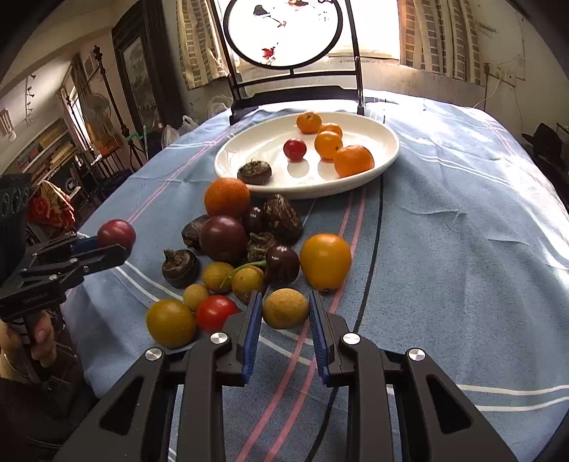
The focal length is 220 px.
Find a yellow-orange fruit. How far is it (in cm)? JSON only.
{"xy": [325, 261], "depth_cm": 14.2}
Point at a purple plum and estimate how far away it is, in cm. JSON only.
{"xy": [223, 238], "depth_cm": 16.2}
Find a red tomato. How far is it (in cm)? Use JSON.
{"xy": [215, 313], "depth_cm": 13.6}
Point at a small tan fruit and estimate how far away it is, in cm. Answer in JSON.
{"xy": [285, 308], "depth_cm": 11.0}
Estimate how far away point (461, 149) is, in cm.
27.4
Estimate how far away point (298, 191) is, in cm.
19.7
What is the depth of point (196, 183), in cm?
31.1
